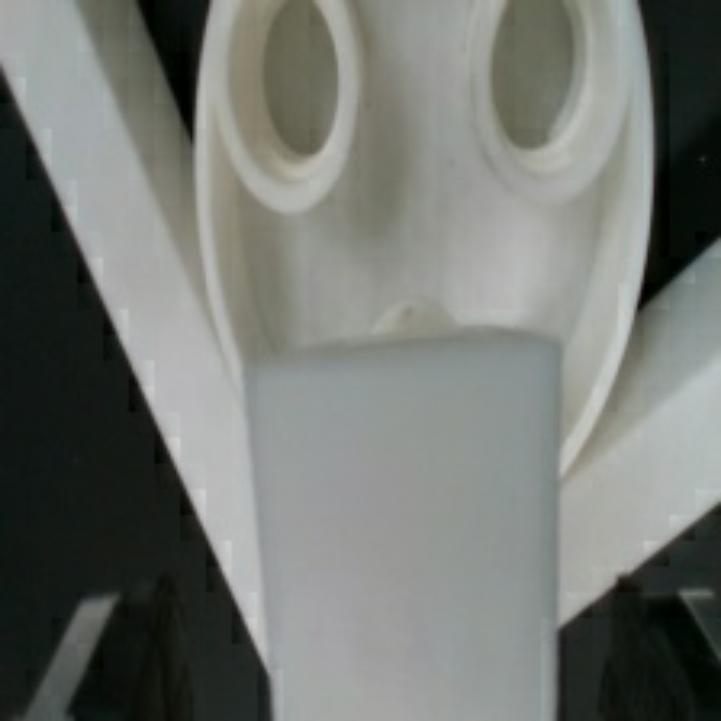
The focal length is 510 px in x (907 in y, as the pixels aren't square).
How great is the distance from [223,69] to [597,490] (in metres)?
0.101

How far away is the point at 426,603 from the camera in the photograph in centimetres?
6.2

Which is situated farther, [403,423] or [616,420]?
[616,420]

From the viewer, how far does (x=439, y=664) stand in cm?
6.3

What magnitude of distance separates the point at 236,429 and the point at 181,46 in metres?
0.061

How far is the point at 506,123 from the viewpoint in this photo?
0.415 ft

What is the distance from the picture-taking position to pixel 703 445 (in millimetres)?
115

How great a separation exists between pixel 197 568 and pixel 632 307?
135 mm

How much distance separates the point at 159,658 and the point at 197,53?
95mm

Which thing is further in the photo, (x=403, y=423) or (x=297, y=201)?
(x=297, y=201)

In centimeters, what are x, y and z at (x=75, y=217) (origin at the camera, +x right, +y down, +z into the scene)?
(-6.7, -1.8, 11.8)

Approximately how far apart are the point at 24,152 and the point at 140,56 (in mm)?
47

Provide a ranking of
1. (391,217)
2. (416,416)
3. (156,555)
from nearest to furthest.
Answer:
1. (416,416)
2. (391,217)
3. (156,555)

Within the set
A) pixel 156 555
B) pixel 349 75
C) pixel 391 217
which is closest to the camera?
pixel 349 75

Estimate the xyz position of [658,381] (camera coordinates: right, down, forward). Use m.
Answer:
(0.068, 0.004, 0.119)

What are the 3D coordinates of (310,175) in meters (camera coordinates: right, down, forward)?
(-0.013, -0.023, 0.117)

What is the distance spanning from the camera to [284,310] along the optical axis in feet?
0.457

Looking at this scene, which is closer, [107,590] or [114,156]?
[114,156]

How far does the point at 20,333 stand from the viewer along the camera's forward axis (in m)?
0.157

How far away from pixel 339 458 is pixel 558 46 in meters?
0.093

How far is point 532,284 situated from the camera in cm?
13.2

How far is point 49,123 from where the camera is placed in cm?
11.5

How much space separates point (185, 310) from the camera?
121 mm
